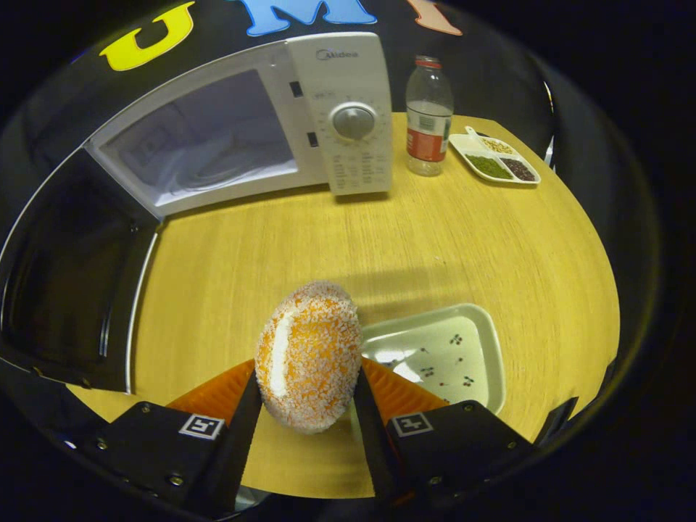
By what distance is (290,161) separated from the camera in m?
0.297

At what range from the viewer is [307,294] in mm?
123

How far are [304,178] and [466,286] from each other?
0.817 feet

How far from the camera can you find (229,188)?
284mm

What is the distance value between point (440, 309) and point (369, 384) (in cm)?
13.3

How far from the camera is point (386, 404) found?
0.281ft

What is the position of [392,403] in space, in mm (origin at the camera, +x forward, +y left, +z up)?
(86, -24, -72)

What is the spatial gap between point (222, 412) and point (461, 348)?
0.689 feet

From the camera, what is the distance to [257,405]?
9.2cm

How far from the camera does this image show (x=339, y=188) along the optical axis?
0.911ft

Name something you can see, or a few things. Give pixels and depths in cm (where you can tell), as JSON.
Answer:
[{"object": "divided dish", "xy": [496, 159]}, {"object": "pale tray", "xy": [486, 341], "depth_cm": 19.4}, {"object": "bottle", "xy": [429, 116], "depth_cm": 23.0}, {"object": "microwave oven", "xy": [246, 130]}, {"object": "food", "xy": [309, 356], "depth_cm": 10.3}]

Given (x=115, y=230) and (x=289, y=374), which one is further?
(x=115, y=230)

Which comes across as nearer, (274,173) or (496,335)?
(496,335)

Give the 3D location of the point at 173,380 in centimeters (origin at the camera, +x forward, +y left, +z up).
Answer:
(18.2, 19.7, -16.3)

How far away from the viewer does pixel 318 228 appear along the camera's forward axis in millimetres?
285

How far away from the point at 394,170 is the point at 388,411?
13.80 inches

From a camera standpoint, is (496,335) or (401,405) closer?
(401,405)

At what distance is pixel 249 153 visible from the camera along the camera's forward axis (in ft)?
1.043
